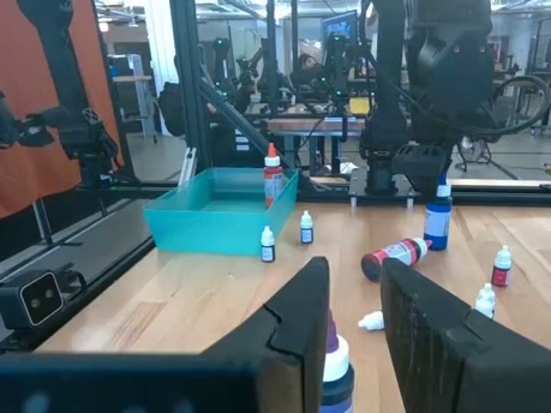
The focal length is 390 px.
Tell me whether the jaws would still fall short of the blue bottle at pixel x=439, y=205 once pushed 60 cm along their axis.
no
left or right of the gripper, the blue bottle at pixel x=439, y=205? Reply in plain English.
To center on the blue bottle at pixel x=439, y=205, the arm must translate right.
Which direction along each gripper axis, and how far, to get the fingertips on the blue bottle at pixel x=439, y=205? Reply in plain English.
The hand-frame displacement from the fingertips to the blue bottle at pixel x=439, y=205 is 15.0 cm to the right, 11.9 cm down and 40.6 cm forward.
